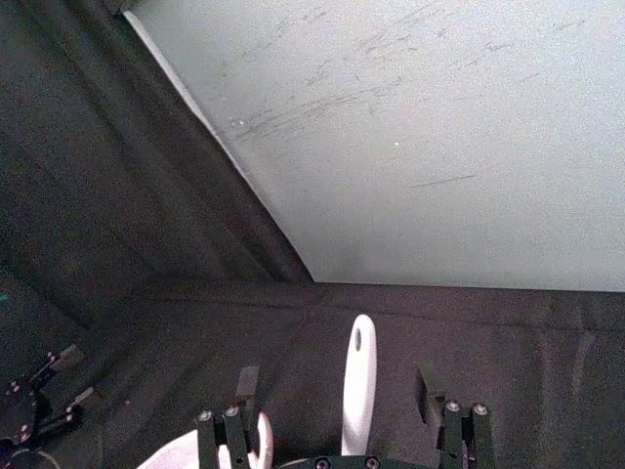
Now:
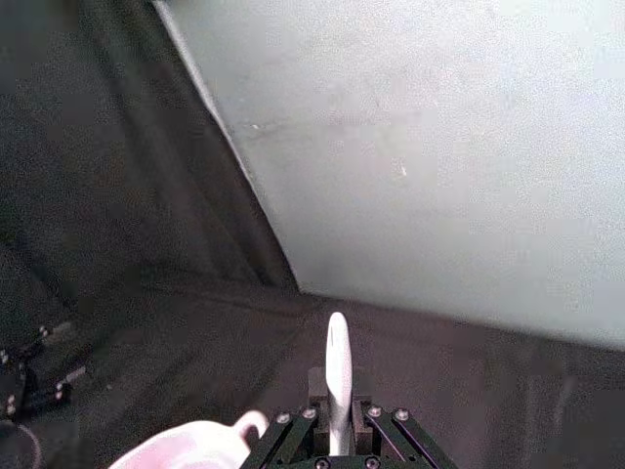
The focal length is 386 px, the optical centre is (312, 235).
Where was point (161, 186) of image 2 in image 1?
[158, 197]
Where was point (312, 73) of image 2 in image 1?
[287, 58]
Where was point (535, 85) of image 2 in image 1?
[519, 29]
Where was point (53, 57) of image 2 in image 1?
[30, 85]
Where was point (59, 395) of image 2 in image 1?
[69, 417]
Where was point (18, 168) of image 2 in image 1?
[15, 200]
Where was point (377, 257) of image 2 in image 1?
[386, 236]
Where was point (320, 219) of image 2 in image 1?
[323, 206]
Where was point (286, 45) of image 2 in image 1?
[257, 33]
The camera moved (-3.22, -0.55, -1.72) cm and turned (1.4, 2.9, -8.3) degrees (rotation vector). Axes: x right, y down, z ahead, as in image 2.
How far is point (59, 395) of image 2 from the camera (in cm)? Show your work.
In image 1: (69, 417)
Lens distortion: small
With the camera's turn undone = (69, 417) rotated by (-1.4, -2.9, 8.3) degrees = (12, 395)
Shift in x = 12 − 59 = -47 px
Pixels from centre = 12 − 312 = -300 px
Depth = (focal length × move right − pixels from centre × move ahead) / shift = (386 × (-3.22) − (-300) × (-1.72)) / (-47) = (-1242.92 − 516) / (-47) = -1758.92 / (-47) = 37.4 cm
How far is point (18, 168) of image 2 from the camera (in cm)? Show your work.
In image 1: (15, 200)
Lens distortion: small
With the camera's turn undone = (15, 200) rotated by (-1.4, -2.9, 8.3) degrees = (-8, 163)
Shift in x = -8 − 18 = -26 px
Pixels from centre = -8 − 312 = -320 px
Depth = (focal length × move right − pixels from centre × move ahead) / shift = (386 × (-3.22) − (-320) × (-1.72)) / (-26) = (-1242.92 − 550.4) / (-26) = -1793.32 / (-26) = 69.0 cm
